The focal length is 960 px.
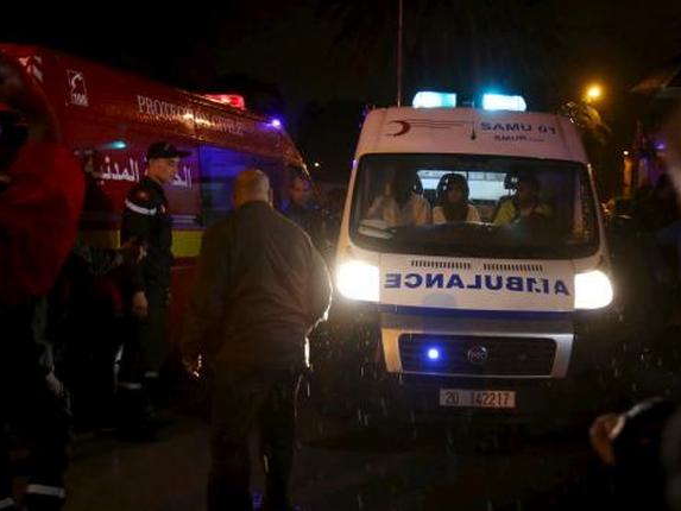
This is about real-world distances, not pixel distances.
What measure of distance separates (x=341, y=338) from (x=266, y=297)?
2.05 meters

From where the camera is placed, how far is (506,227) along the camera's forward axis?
7.33 meters

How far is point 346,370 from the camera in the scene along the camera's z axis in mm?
6631

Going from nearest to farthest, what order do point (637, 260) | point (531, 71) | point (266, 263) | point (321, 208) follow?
point (266, 263)
point (637, 260)
point (321, 208)
point (531, 71)

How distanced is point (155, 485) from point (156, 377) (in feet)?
5.03

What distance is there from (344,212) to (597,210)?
1.94 meters

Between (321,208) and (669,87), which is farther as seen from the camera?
(321,208)

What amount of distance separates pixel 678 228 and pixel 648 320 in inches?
44.0

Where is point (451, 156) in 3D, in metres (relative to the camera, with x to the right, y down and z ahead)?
(0.85, -0.77, 7.40)

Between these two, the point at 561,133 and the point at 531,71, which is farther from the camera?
the point at 531,71

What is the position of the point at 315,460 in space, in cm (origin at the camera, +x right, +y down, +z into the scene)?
(-17, 139, 651)

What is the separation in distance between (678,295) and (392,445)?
14.9 feet

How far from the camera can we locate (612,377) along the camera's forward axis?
21.5ft

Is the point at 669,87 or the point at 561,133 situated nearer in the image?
the point at 669,87

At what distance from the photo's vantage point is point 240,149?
10118 mm

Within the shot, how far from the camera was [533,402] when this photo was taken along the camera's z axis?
6437 mm

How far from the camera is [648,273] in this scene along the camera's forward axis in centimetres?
995

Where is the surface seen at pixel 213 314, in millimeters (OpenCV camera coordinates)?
(-615, 285, 4675)

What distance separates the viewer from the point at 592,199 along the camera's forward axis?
7346mm

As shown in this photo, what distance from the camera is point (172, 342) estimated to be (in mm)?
8184

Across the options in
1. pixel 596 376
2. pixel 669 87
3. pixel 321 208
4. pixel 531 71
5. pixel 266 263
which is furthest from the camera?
pixel 531 71

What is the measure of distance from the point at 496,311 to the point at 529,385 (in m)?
0.54

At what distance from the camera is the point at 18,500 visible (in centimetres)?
570
